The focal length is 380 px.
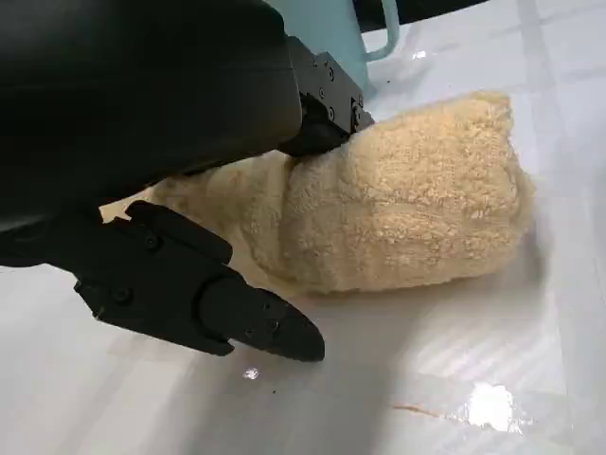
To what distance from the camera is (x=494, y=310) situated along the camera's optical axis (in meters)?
0.121

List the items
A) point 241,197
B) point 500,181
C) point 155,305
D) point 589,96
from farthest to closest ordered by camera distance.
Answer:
point 589,96
point 241,197
point 500,181
point 155,305

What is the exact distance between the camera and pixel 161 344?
6.89 inches

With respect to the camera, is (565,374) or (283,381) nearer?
(565,374)

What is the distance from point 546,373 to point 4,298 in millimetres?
357

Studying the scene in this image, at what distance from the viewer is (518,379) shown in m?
0.103

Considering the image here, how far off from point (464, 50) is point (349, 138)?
20.6cm

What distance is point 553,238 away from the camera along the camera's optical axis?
0.131m

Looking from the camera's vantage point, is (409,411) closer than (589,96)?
Yes

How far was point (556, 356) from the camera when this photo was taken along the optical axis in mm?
103

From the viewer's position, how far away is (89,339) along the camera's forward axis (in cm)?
20.1

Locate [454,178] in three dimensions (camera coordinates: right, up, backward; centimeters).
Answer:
(4.3, 1.5, -10.8)

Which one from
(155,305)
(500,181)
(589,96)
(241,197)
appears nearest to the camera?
(155,305)

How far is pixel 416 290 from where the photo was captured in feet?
0.455

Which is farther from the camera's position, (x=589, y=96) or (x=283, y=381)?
(x=589, y=96)

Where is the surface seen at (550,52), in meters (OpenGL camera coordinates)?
(0.146, 0.106, -0.221)

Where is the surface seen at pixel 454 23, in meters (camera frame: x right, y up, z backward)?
(0.127, 0.179, -0.320)

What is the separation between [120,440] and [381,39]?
1.232ft

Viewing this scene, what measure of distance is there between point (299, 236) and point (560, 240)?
91mm

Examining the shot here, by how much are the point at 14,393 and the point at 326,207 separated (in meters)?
0.198

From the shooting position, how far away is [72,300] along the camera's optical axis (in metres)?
0.243

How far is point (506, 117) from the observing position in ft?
0.353

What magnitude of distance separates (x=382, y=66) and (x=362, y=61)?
53 mm
